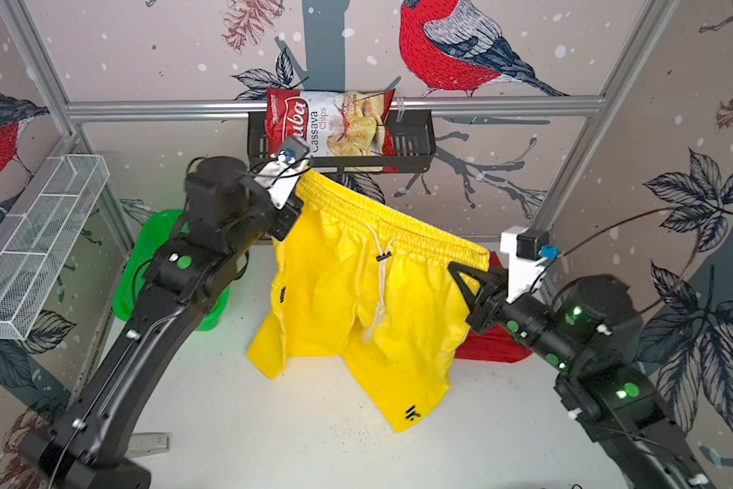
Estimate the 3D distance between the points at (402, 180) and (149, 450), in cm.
88.6
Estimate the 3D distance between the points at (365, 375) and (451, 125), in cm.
61.7
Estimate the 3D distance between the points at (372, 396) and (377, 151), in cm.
52.5
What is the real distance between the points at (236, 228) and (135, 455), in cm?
58.4
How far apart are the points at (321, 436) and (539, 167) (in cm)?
86.3
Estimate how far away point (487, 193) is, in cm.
116.2
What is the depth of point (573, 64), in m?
0.893
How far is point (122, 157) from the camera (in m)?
1.066
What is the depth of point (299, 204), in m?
0.586
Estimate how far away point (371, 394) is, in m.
0.929
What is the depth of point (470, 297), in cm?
60.7
